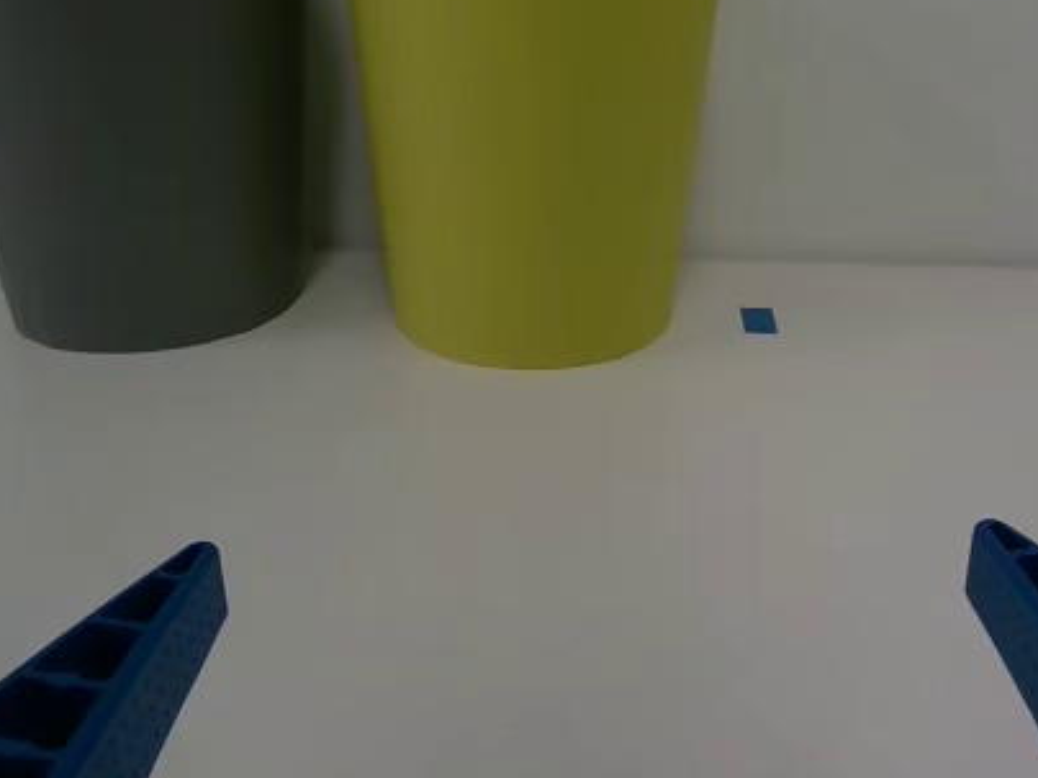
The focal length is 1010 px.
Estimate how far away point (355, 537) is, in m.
0.375
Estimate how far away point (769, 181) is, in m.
0.670
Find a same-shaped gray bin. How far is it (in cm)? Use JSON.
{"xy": [145, 98], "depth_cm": 46.9}
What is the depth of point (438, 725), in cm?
29.0
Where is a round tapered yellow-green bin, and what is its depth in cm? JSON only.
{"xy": [535, 109], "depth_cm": 45.5}
